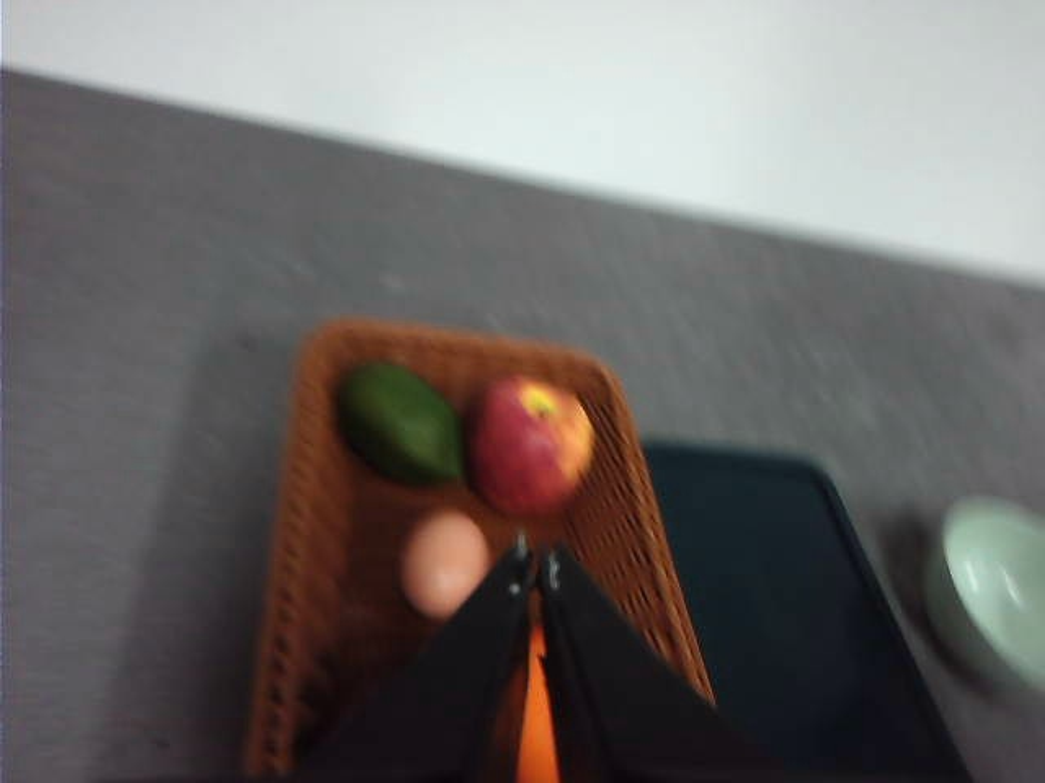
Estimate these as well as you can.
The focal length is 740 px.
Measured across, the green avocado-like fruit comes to 2.6 in.
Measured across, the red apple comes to 2.7 in.
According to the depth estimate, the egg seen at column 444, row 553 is 14.6 in from the camera.
